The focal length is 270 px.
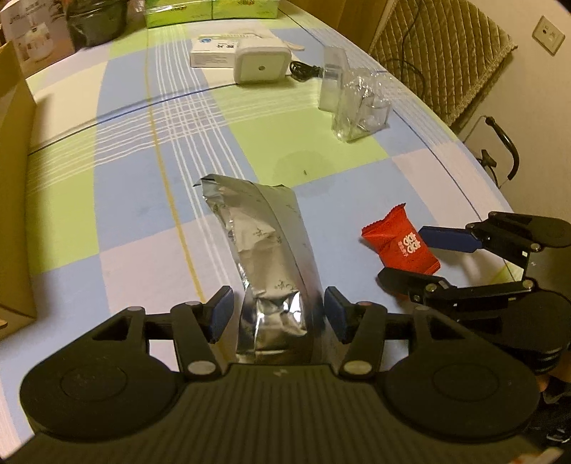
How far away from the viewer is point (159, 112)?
0.838 ft

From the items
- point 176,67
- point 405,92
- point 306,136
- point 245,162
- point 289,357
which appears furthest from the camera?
point 405,92

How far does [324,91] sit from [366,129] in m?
0.066

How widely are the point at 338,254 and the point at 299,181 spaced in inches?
2.90

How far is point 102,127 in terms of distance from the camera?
23.8 cm

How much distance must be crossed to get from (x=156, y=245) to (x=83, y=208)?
8.7 centimetres

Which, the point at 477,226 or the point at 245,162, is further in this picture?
the point at 245,162

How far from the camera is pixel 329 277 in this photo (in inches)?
7.60

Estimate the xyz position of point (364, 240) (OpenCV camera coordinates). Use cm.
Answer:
(7.0, 1.0, 21.2)

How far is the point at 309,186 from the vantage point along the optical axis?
230mm

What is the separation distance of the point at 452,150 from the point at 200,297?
35.2 cm

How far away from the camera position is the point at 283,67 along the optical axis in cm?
28.1

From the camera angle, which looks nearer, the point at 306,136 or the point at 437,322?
the point at 437,322

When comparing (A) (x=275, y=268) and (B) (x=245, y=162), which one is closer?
(A) (x=275, y=268)

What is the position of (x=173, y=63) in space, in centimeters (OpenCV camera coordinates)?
(-15.2, -23.6, 30.6)

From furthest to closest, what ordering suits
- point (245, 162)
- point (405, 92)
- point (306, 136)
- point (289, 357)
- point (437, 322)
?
1. point (405, 92)
2. point (306, 136)
3. point (245, 162)
4. point (289, 357)
5. point (437, 322)

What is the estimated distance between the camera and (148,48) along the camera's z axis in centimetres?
32.6

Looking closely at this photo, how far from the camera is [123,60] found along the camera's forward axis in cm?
30.5

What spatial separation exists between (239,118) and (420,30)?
2.493 feet

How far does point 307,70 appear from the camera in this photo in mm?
315

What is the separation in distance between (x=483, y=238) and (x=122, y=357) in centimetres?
22.4

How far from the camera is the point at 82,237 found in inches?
7.02

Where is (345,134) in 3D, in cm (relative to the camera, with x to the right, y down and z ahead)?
(6.9, -9.8, 26.2)
